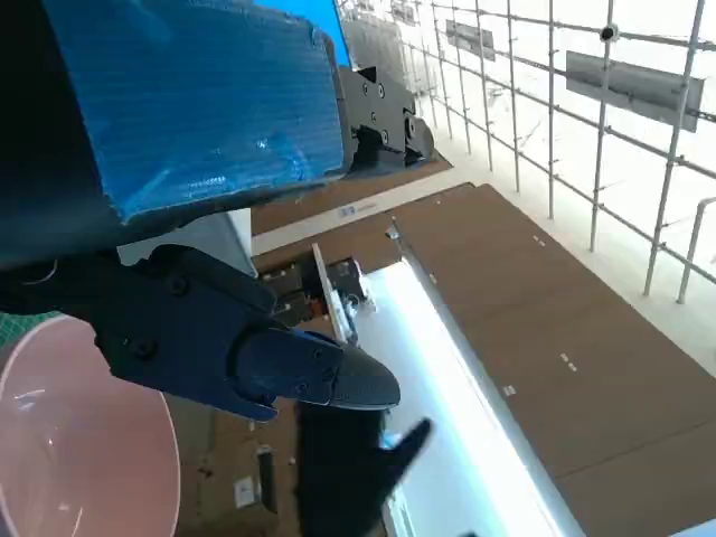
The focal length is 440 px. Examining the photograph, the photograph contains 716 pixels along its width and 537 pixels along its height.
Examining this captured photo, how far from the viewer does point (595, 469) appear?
1.88m

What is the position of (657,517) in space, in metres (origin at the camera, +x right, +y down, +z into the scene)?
(1.177, 0.964, 1.703)

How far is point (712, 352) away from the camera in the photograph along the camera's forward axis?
232.4cm

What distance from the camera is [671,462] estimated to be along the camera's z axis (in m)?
1.83

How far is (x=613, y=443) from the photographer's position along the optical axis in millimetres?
1942

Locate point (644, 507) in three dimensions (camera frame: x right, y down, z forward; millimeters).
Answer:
(1152, 942, 1735)

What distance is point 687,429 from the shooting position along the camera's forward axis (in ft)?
6.28

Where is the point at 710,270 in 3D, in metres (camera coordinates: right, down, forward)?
(2.130, -0.008, 2.611)

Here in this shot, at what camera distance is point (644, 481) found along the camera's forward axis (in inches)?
70.90

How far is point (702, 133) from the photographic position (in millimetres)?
2570

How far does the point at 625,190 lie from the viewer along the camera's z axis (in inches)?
123.97

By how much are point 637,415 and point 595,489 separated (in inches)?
16.73

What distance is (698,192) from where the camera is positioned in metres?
2.65
